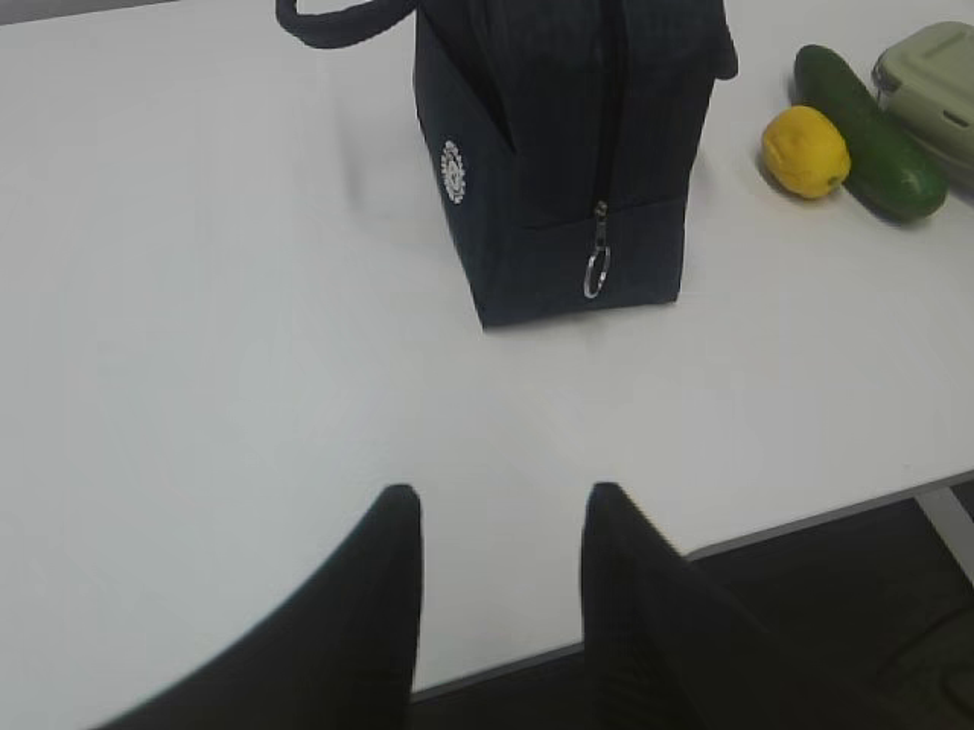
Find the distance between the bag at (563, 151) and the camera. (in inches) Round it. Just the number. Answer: 13
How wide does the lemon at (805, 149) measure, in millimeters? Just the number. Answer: 61
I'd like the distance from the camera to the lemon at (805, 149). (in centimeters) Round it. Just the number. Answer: 47
